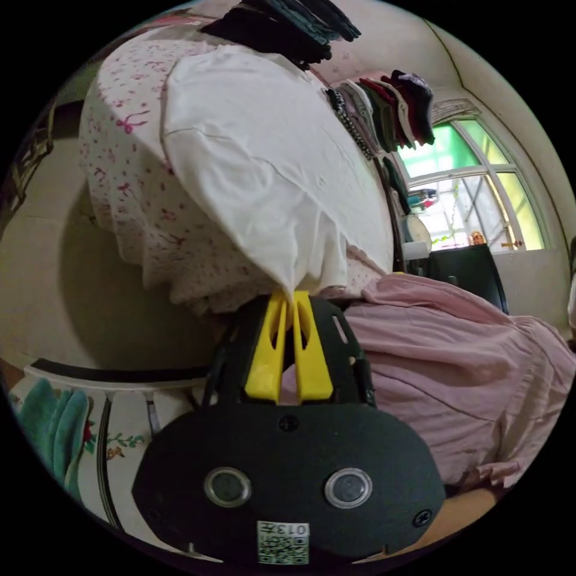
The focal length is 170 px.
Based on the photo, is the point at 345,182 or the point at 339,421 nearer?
the point at 339,421

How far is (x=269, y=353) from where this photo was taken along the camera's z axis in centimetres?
7.6

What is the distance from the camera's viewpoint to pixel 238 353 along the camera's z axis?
0.075 metres

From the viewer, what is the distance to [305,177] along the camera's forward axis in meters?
0.169

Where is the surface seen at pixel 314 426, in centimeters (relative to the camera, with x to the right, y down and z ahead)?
(0.8, 4.4, 4.5)

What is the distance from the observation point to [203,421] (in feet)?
0.145

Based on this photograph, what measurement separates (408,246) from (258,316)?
109.3 cm

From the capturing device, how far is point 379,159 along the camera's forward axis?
831 mm

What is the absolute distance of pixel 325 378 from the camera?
6.5cm

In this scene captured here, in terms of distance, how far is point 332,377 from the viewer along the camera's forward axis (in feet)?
0.215

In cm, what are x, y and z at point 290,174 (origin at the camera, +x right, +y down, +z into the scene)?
(0.0, -12.2, 14.8)

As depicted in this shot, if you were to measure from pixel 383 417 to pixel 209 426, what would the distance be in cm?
6.1

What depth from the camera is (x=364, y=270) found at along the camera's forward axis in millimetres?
285

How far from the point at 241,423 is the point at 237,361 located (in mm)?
30

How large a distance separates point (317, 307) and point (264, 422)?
0.071 metres

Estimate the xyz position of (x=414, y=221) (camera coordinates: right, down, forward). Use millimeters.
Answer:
(966, -558, 1037)

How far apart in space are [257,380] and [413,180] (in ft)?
6.906

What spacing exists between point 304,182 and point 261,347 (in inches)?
7.05

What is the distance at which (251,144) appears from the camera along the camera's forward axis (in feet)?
0.367

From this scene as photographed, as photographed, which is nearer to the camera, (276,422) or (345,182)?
(276,422)
